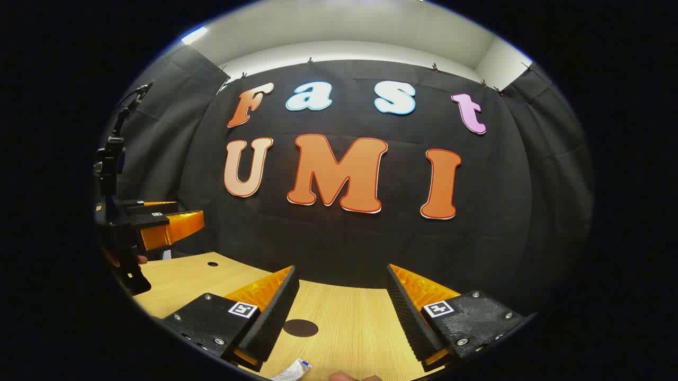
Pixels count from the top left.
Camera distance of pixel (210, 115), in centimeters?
65.6 cm

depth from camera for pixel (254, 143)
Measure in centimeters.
65.3 cm

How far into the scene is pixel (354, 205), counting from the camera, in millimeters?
574 mm

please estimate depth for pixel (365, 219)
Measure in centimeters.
57.0 cm

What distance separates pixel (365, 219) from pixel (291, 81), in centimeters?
85.7 cm

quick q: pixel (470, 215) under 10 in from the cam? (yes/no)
no

